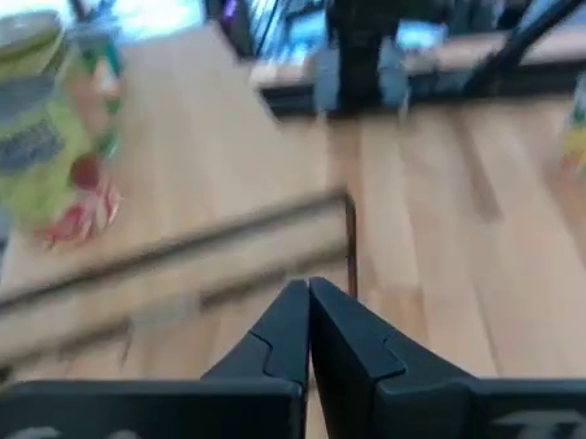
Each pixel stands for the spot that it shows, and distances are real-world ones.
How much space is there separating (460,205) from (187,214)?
296mm

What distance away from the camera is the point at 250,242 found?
234mm

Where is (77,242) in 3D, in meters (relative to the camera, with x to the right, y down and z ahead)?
(-0.133, 0.014, 0.250)

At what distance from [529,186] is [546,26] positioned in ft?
0.645

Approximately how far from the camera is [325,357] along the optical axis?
0.279 feet

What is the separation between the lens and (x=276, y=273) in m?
0.219

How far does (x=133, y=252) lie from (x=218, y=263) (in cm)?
5.5

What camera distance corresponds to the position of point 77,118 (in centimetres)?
23.1

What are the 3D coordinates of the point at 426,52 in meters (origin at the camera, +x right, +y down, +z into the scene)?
(0.201, -0.252, 0.649)

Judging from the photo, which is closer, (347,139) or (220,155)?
(220,155)

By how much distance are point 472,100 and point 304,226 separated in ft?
1.398

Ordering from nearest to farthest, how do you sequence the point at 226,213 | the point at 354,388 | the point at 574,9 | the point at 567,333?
the point at 354,388 < the point at 226,213 < the point at 567,333 < the point at 574,9

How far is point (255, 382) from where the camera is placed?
0.036 meters

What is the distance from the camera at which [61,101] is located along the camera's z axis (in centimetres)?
21.6

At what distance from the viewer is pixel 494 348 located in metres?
0.326

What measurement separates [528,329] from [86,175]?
0.335 m

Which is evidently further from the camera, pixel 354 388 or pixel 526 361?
pixel 526 361

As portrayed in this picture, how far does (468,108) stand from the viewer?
0.556 meters

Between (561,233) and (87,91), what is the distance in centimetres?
41.8

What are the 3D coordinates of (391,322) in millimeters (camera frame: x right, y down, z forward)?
(81, 85, 351)

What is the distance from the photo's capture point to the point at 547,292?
1.165 ft

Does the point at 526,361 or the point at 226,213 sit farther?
the point at 526,361

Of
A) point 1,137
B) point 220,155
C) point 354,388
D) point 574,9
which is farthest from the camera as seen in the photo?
point 574,9
